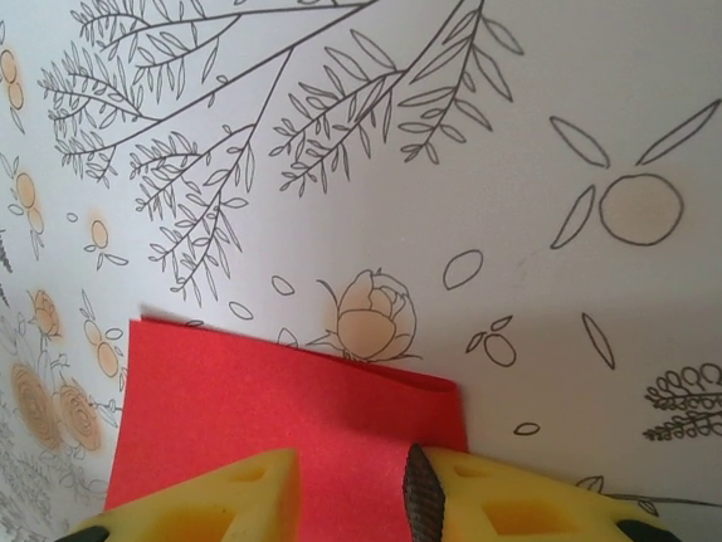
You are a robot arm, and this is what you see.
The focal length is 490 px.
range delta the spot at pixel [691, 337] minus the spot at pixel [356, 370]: -32 millimeters
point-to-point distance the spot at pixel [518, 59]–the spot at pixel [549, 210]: 20 millimeters
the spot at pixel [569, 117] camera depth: 64 millimeters
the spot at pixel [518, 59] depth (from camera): 66 millimeters
